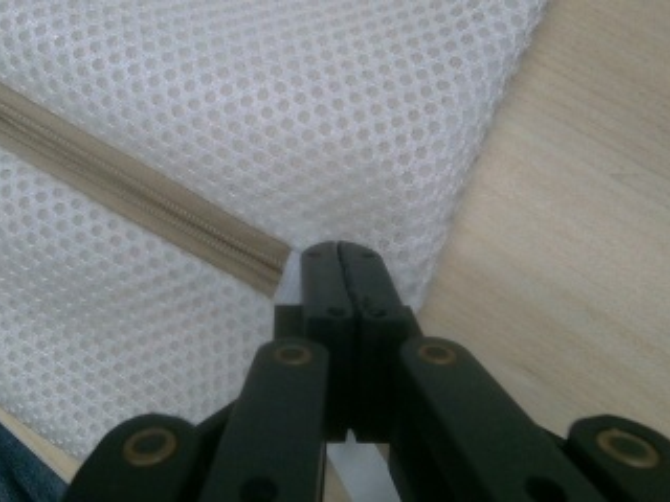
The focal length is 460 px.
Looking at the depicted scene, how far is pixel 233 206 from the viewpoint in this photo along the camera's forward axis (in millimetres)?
98

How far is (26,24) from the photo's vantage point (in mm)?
108

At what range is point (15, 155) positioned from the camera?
101mm

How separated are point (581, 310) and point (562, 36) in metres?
0.07

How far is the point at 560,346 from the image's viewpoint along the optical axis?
11.2 cm

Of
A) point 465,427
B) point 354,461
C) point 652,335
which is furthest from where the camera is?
point 652,335

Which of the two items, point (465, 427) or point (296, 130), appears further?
point (296, 130)

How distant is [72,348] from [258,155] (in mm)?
61

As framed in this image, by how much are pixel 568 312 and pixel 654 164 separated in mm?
40

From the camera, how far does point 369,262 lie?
3.43 inches

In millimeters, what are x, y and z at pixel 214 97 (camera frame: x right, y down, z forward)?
(-27, -34, 98)

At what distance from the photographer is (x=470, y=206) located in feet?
0.36

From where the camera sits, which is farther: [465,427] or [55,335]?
[55,335]

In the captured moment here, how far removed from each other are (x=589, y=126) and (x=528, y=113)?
1.5 centimetres

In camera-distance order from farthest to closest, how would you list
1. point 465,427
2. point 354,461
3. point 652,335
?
point 652,335 > point 354,461 > point 465,427

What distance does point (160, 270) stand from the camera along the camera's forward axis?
3.82 inches

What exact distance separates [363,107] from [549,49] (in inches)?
2.11

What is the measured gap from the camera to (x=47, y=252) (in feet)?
0.32

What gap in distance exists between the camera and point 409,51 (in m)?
0.10

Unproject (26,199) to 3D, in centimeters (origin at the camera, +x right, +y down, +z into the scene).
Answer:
(-7.1, -1.2, 9.8)

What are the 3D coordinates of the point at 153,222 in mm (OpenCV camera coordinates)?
(-40, -6, 98)

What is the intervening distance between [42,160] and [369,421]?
9.2 centimetres
